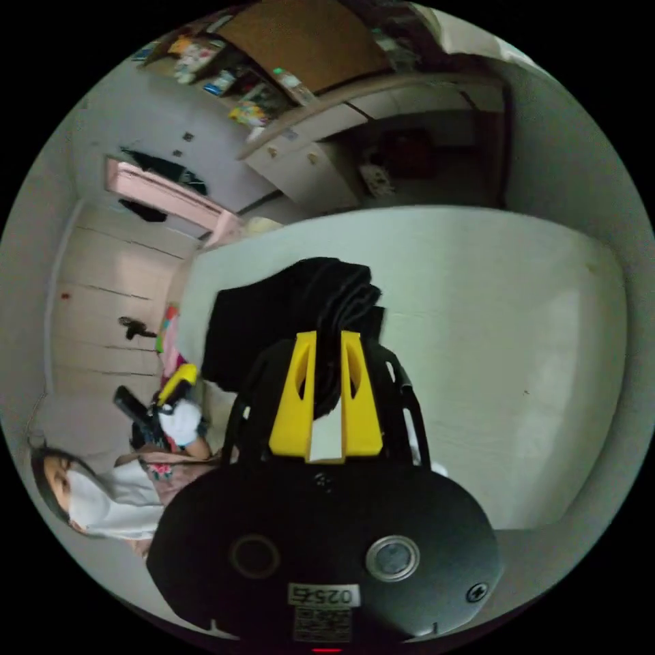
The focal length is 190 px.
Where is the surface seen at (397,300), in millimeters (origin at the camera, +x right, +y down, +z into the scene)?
(95, -47, 260)

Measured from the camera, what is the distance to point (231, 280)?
513 mm

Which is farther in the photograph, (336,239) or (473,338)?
(336,239)

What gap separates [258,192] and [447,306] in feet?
7.589

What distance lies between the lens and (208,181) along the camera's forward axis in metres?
1.434

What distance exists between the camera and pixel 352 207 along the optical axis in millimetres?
1192

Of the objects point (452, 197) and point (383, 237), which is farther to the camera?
point (452, 197)

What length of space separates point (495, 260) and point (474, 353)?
13.2cm

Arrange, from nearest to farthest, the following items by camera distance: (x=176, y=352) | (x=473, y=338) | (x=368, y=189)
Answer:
(x=473, y=338)
(x=176, y=352)
(x=368, y=189)

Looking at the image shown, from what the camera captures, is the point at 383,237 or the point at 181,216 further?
the point at 181,216

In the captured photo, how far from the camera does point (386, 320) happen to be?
0.264m

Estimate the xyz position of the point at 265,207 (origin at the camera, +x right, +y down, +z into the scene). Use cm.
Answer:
(-73.7, -144.4, 184.4)

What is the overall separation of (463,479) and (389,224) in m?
0.394

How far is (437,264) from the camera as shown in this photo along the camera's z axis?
234 millimetres

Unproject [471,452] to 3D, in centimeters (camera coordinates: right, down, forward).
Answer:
(17.5, 14.7, 17.3)

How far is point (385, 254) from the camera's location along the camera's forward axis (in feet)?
0.920

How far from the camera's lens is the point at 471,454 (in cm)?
17.2

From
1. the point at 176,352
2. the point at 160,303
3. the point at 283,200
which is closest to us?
the point at 176,352

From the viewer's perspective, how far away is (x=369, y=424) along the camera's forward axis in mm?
66

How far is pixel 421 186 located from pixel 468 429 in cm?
144.6

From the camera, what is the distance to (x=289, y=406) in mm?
71

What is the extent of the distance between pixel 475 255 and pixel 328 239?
0.258 meters

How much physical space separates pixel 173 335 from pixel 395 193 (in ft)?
5.414
